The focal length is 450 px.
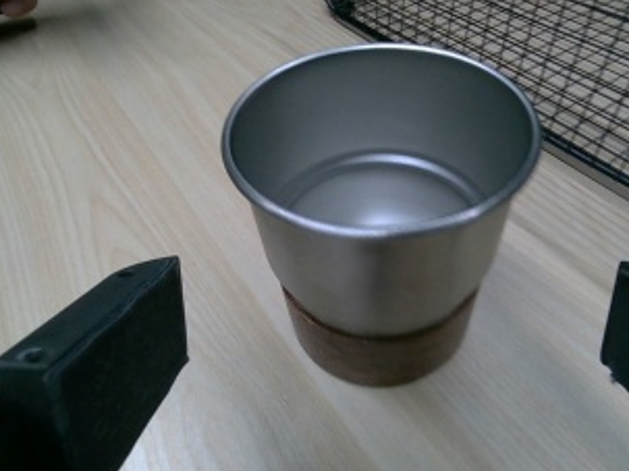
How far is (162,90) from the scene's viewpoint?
0.974 feet

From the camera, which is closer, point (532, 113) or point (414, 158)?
point (532, 113)

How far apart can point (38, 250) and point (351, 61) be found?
166 millimetres

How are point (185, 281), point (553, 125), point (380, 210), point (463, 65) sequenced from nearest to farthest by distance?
point (463, 65)
point (380, 210)
point (185, 281)
point (553, 125)

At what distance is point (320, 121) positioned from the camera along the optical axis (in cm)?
14.9

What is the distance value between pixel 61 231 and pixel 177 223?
0.181ft

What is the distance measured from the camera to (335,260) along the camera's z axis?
104 millimetres

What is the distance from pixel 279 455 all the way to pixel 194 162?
0.16 m

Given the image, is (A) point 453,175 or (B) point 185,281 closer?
(A) point 453,175

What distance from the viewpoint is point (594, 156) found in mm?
207

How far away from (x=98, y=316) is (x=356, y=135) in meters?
0.11

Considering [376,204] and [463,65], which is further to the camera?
[376,204]

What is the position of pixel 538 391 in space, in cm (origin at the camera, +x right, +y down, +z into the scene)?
(7.6, 5.3, 14.7)

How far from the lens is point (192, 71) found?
31.0 centimetres

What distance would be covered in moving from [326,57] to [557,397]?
13.5cm

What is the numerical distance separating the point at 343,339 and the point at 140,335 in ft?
0.24

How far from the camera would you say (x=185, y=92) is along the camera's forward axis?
293 mm

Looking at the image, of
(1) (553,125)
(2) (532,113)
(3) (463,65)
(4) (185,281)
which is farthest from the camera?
(1) (553,125)

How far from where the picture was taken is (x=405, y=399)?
0.15 m

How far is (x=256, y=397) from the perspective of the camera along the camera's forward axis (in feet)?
0.52

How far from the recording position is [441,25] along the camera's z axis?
0.32 m

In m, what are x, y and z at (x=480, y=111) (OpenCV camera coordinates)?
(0.049, -0.037, 0.129)

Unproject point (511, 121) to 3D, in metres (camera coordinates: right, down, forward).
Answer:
(0.053, -0.031, 0.117)
